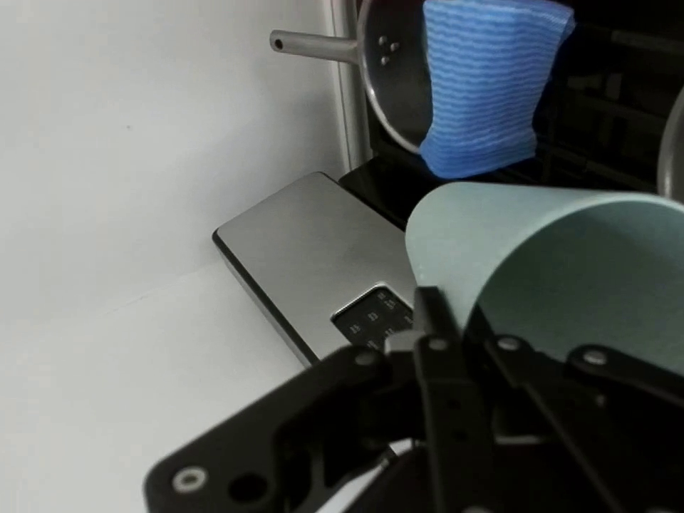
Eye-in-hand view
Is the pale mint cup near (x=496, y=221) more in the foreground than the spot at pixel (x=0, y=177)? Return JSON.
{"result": true}
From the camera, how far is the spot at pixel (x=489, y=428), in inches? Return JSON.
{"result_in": 3.5}
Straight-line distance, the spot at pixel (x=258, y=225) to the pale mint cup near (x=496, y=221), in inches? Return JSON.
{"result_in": 19.2}
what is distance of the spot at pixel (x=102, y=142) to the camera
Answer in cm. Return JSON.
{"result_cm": 61.2}
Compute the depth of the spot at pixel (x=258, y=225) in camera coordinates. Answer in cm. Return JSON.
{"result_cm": 62.5}
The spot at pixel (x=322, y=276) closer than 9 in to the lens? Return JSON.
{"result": false}
